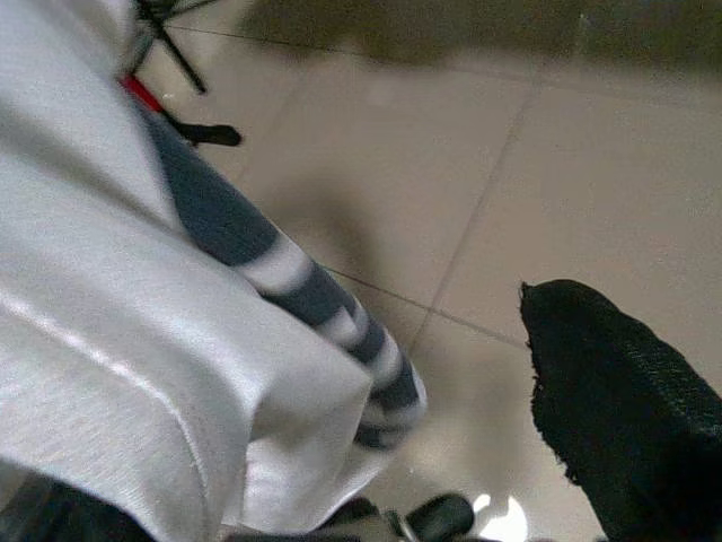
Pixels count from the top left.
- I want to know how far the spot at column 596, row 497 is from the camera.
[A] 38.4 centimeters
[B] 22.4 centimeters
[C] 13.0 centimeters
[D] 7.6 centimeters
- D
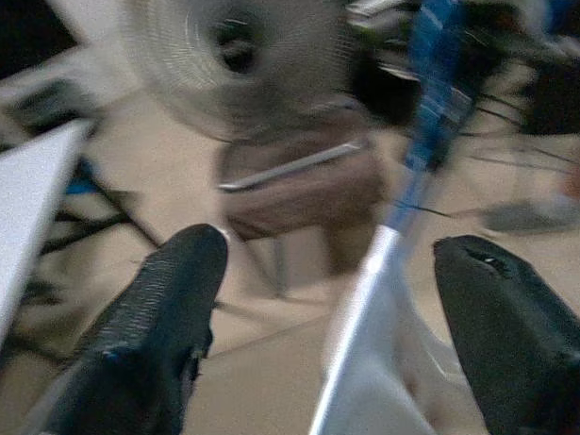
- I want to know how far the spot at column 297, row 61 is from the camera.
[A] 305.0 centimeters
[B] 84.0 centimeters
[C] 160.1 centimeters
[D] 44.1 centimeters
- B
